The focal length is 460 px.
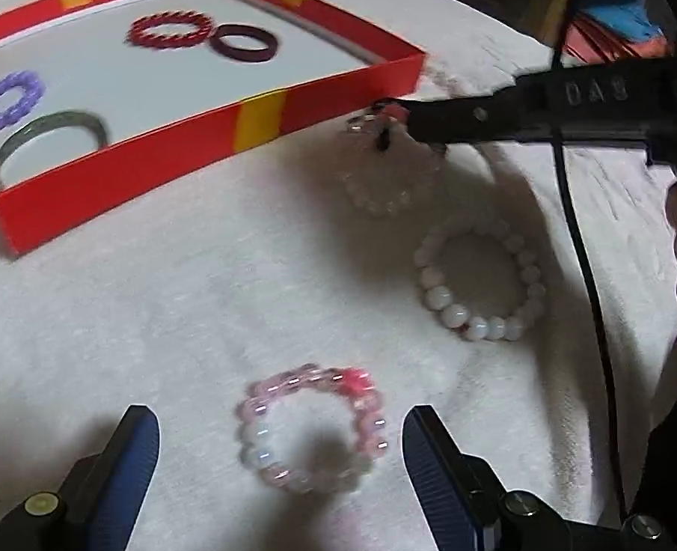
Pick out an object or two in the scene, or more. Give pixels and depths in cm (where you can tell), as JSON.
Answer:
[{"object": "dark bangle", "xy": [243, 45]}, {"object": "white bead bracelet", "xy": [479, 278]}, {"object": "pink bead bracelet", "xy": [315, 429]}, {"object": "red tray", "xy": [129, 171], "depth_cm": 16.9}, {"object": "grey-green bangle", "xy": [49, 138]}, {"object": "purple bead bracelet", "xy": [7, 102]}]

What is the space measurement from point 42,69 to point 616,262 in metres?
0.379

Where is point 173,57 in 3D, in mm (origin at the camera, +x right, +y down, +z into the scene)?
(-103, -144, 262)

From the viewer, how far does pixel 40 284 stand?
149mm

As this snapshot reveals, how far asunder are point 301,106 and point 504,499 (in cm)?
19.7

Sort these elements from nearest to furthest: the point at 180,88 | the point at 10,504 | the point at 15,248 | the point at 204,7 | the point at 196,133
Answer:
the point at 10,504 < the point at 15,248 < the point at 196,133 < the point at 180,88 < the point at 204,7

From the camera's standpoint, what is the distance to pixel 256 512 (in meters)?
0.119

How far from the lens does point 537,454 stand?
0.149 m

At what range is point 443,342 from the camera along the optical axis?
0.556ft

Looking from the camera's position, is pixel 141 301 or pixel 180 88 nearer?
pixel 141 301

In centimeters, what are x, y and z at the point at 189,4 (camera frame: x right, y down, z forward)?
(-12.0, -23.7, 33.3)

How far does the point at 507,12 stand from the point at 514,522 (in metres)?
0.935

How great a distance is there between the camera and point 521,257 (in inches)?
8.05

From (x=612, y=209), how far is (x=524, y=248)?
0.115 meters

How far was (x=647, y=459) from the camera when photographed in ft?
0.517

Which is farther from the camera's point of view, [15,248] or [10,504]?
[15,248]

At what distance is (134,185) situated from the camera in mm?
176

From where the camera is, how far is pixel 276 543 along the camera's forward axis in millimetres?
114
